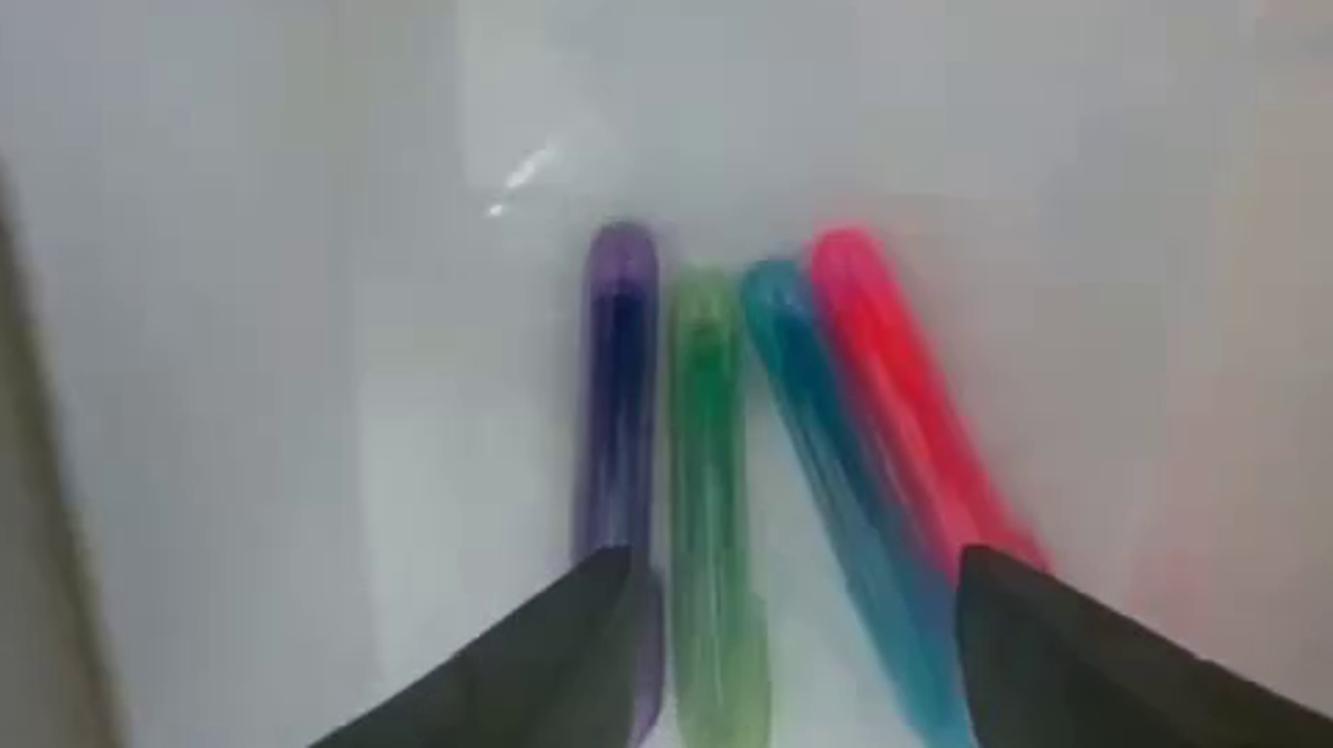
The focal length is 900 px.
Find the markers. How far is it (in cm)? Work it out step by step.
Location: (710, 508)
Endpoints: (673, 539), (748, 534)
Size in the image = sqrt((748 - 673)^2 + (539 - 534)^2) = 75 px
True size: about 1.1 cm
Depth = focal length * true size / size in the image = 900 * 1.1 / 75 = 13.2 cm
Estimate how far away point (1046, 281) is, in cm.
12.5
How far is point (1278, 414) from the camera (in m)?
0.13
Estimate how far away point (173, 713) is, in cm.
15.5
